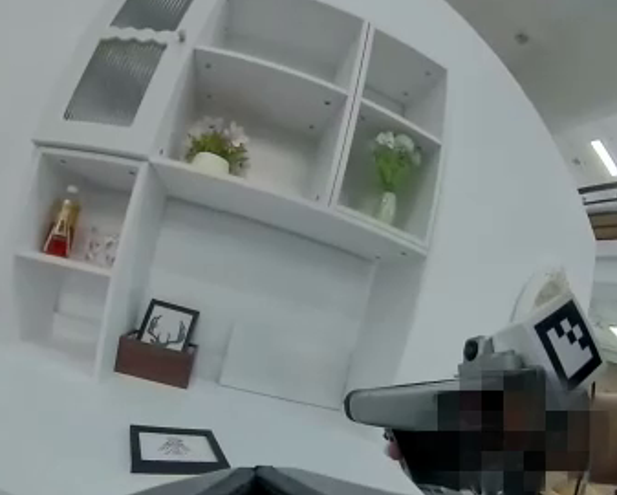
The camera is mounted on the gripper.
[request] Which sits in front relative to the camera, the spot at pixel x=205, y=358 or the red bottle at pixel x=61, y=226? Tell me briefly.
[reply] Closer: the red bottle at pixel x=61, y=226
[request] Judging by depth only, is the spot at pixel x=108, y=272 nearer to the viewer than the spot at pixel x=246, y=268?
[reply] yep
[request] Range to the spot at pixel x=264, y=486? No need to be exact. Tell me briefly.
[reply] Around 0.08m.
